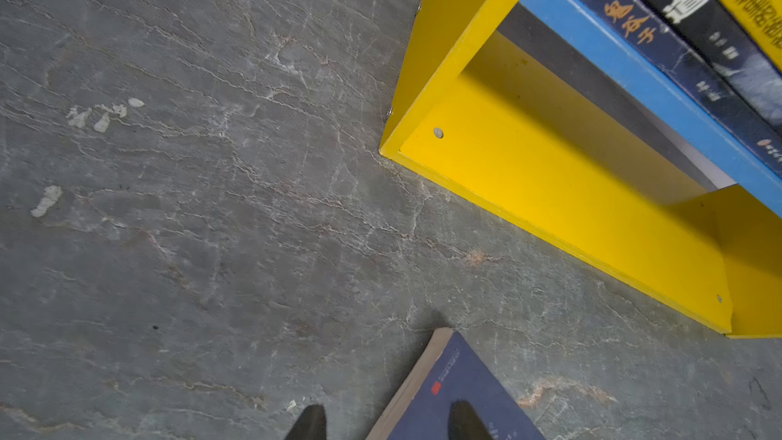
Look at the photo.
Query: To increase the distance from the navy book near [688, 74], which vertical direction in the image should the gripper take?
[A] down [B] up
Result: [A] down
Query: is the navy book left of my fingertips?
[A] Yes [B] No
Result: [B] No
